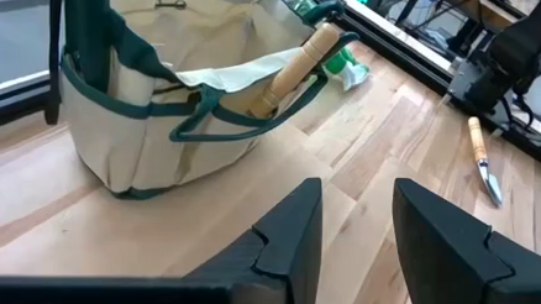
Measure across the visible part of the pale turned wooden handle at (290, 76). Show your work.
True span ~ 8.6 cm
Edge pixels: (254, 116), (335, 28)
Span in the image = sqrt((335 - 254)**2 + (116 - 28)**2) = 120 px
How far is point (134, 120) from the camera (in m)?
0.262
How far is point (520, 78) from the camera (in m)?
0.673
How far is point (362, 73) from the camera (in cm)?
64.5
